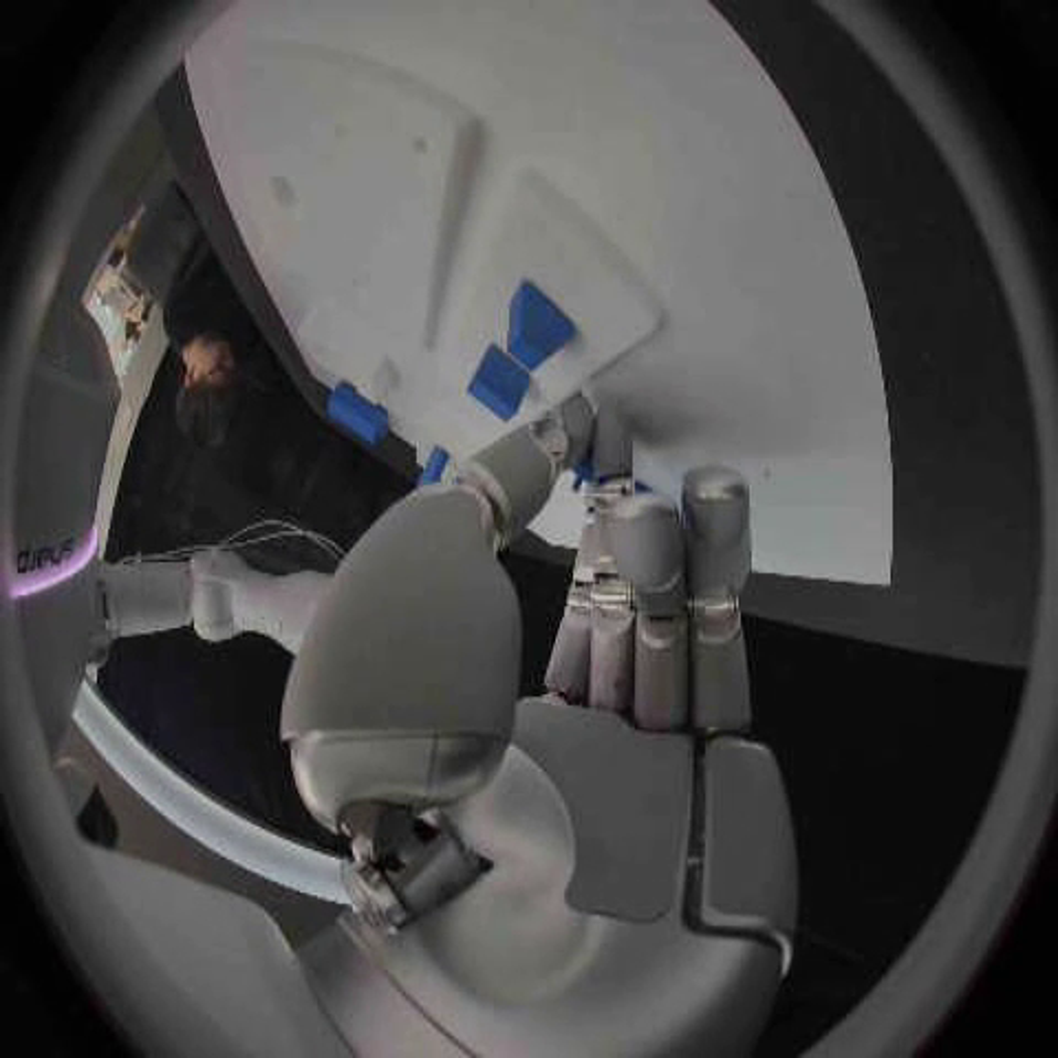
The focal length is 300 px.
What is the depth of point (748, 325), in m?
0.061
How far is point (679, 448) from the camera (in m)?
0.118
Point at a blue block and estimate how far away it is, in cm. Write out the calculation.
Position in the image: (538, 329)
Edge pixels: (509, 304), (554, 349)
Apparent size = sqrt((554 - 509)**2 + (349 - 304)**2) = 64 px
True size ~ 1.8 cm
Depth = focal length * true size / apparent size = 300 * 1.8 / 64 = 8.4 cm
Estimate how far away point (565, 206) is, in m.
0.060
